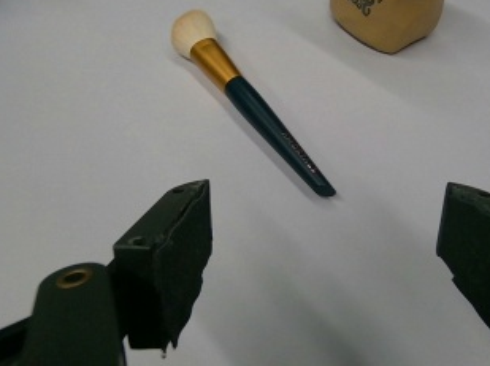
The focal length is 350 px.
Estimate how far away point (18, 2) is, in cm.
30.2
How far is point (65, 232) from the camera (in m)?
0.178
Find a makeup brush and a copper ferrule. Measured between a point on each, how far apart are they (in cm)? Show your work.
Makeup brush: pixel (194, 35), depth ≈ 23.7 cm
Copper ferrule: pixel (211, 59), depth ≈ 22.8 cm
Offset across the image ≈ 2.4 cm
Depth offset = 23.7 - 22.8 = 0.9 cm
Straight-line distance = sqrt(offset across the image^2 + depth offset^2) = sqrt(2.4^2 + 0.9^2) = 2.6 cm
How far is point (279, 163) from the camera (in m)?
0.200
